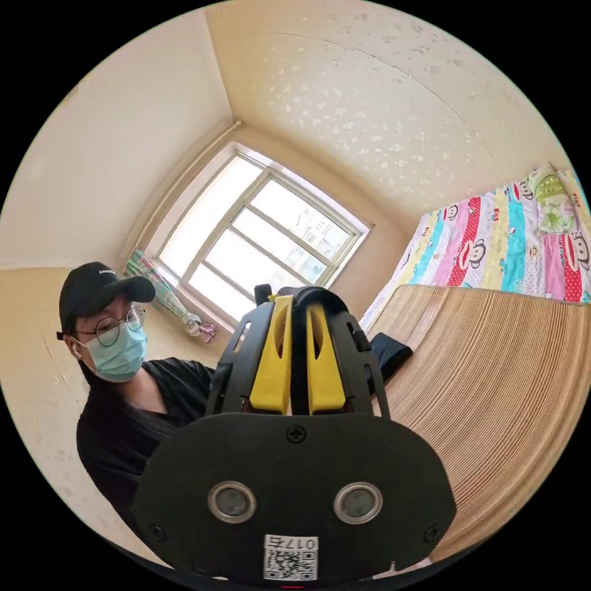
The surface at (307, 431): less than 7 centimeters from camera? -> Yes
need distance the surface at (307, 431) to the surface at (281, 442) -> About 0.9 centimeters
In the actual world, the surface at (321, 438) is how far from the surface at (229, 426)? -> About 2.9 centimeters
Range to the surface at (321, 438)? -> About 4.3 centimeters
Report the depth value at the surface at (229, 426). -> About 4.5 centimeters
What's the camera depth reading for the surface at (281, 442)? -> About 4.2 centimeters
